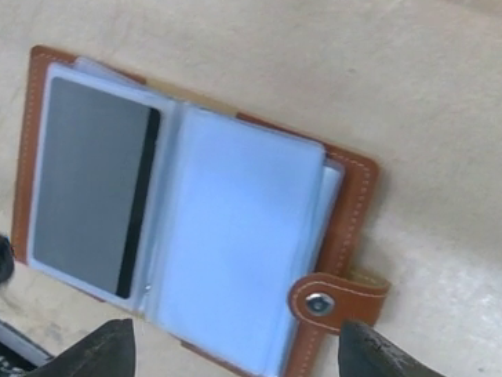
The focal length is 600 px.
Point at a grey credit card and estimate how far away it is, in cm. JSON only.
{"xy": [98, 149], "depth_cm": 24.9}
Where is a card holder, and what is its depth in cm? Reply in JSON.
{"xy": [192, 210], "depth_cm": 23.6}
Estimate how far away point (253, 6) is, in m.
0.218
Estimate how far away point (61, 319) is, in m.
0.297
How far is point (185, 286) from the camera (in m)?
0.247
